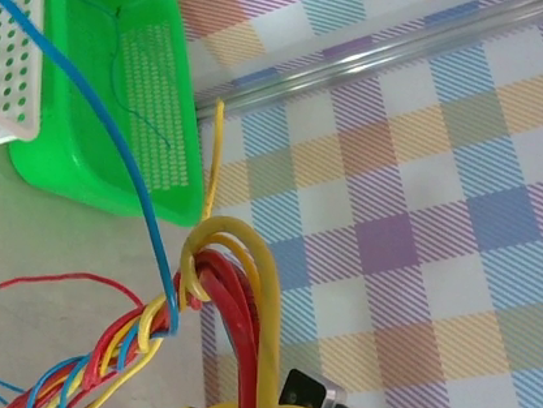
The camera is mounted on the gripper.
estimated depth of pixel (521, 42) (centimeters): 87
distance from camera to pixel (142, 166) (centimeters): 67
pixel (521, 42) / pixel (379, 365) distance (centimeters): 58
Distance (pixel (142, 166), pixel (43, 297)) (centimeters): 24
spatial distance pixel (494, 321) to pixel (251, 180) (centimeters): 47
